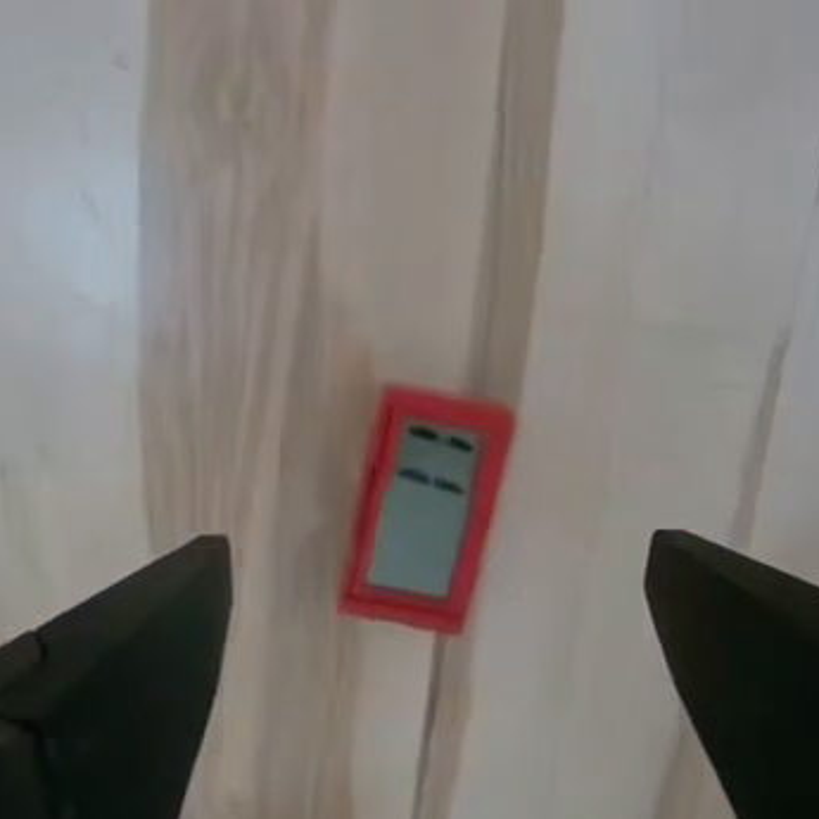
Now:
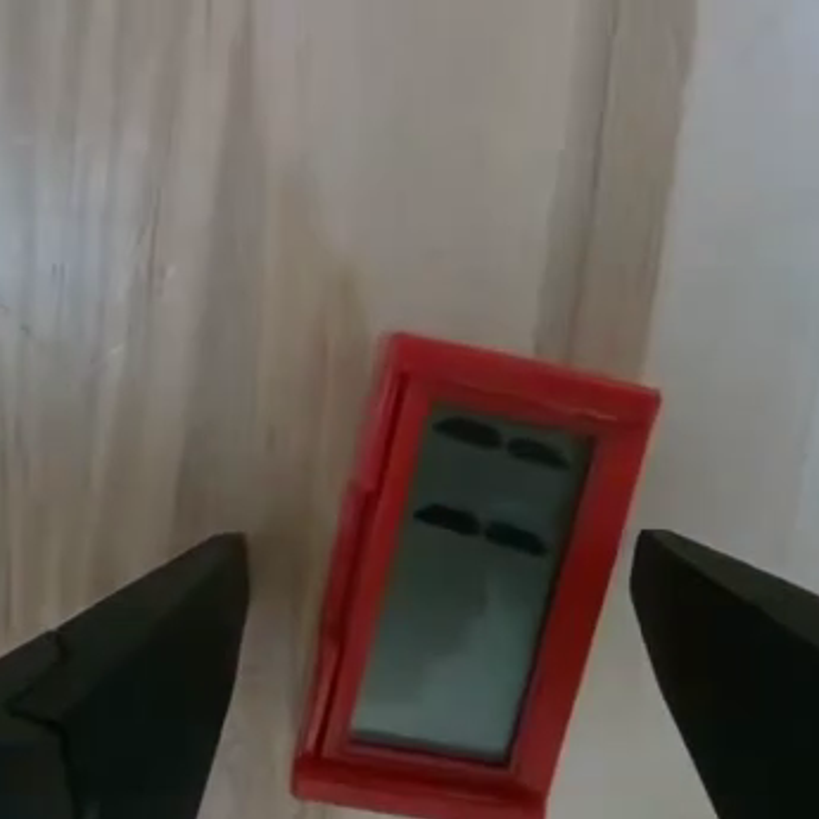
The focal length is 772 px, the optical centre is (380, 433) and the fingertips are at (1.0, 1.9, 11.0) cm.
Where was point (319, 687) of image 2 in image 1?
[349, 561]
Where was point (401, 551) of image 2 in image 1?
[391, 494]
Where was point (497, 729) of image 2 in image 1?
[441, 584]
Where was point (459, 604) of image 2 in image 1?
[420, 519]
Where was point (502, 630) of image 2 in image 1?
[442, 533]
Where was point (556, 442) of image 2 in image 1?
[467, 438]
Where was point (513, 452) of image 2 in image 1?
[446, 442]
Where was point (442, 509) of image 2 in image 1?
[411, 471]
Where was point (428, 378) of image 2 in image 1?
[402, 408]
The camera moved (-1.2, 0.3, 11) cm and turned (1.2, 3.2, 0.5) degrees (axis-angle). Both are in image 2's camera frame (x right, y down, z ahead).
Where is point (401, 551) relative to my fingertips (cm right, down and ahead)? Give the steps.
In image 1: (391, 494)
Lens distortion: small
Corrected for the turn = (391, 494) rotated by (-1.2, -3.2, -0.5) degrees = (348, 510)
Parallax in x = 348 - 401 = -53 px
Pixels from centre = 348 - 380 = -32 px
Depth = (focal length * move right - pixels from centre * move ahead) / parallax = (772 * (-1.2) - (-32) * 11) / (-53) = (-926.4 - (-352)) / (-53) = -574.4 / (-53) = 10.8 cm
Right of the camera = (x - centre x) * depth / focal length = (401 - 380) * 10.8 / 772 = 0.3 cm
Down from the camera = (y - centre y) * depth / focal length = (551 - 433) * 10.8 / 772 = 1.7 cm
From the fingertips = (right, down, depth) - fingertips = (0.3, 1.7, 10.8) - (1.0, 1.9, 11.0) = (-0.7, -0.2, -0.2) cm
Between the fingers? yes
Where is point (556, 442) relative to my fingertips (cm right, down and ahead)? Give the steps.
In image 1: (467, 438)
Lens distortion: small
Corrected for the turn = (467, 438) rotated by (-1.2, -3.2, -0.5) degrees = (424, 454)
Parallax in x = 424 - 556 = -132 px
Pixels from centre = 424 - 380 = 44 px
Depth = (focal length * move right - pixels from centre * move ahead) / parallax = (772 * (-1.2) - 44 * 11) / (-132) = (-926.4 - 484) / (-132) = -1410.4 / (-132) = 10.7 cm
Right of the camera = (x - centre x) * depth / focal length = (556 - 380) * 10.7 / 772 = 2.4 cm
Down from the camera = (y - centre y) * depth / focal length = (442 - 433) * 10.7 / 772 = 0.1 cm
From the fingertips = (right, down, depth) - fingertips = (2.4, 0.1, 10.7) - (1.0, 1.9, 11.0) = (1.4, -1.8, -0.3) cm
Between the fingers? maybe
